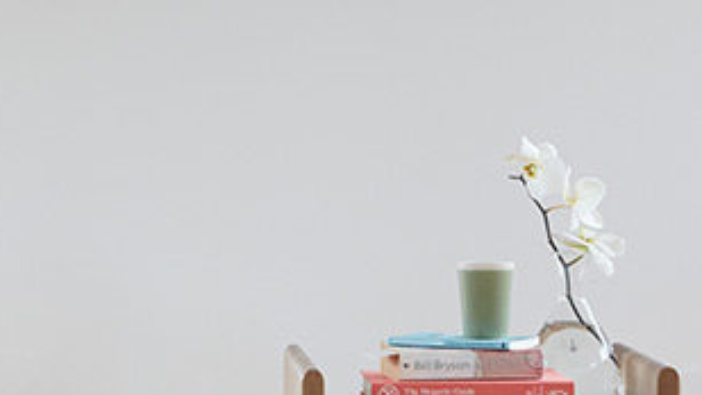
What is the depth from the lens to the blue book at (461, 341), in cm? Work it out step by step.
Edges: (385, 339), (539, 344)
Physical size across the line of sight ~ 22.3 cm
Size in the image = sqrt((539 - 385)**2 + (344 - 339)**2) = 154 px
Focal length ~ 1800 px
Distance from the camera = focal length * physical size / size in the image = 1800 * 22.3 / 154 = 260.6 cm
